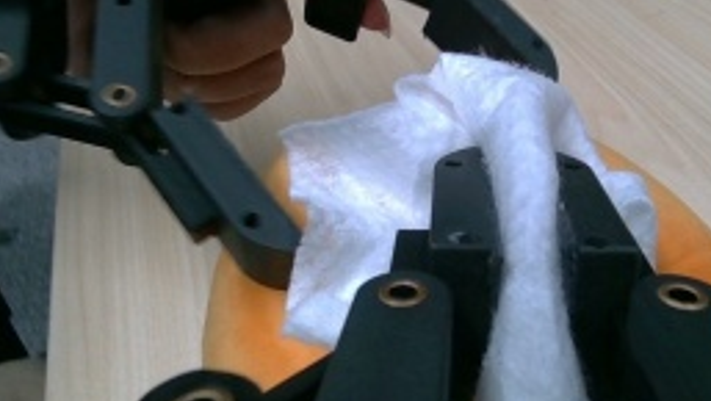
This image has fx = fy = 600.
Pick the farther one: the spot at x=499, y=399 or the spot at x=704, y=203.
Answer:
spot at x=704, y=203
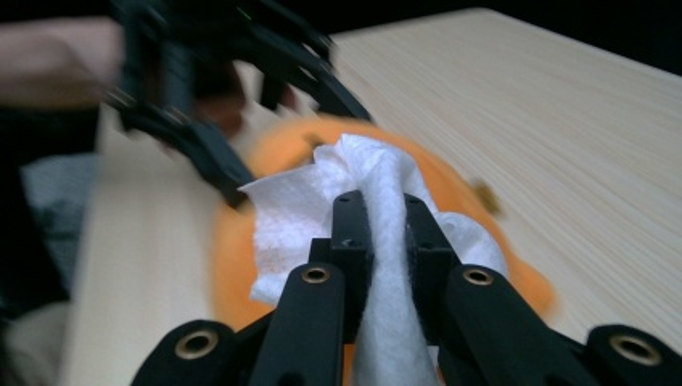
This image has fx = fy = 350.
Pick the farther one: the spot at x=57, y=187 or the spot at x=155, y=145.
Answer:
spot at x=57, y=187
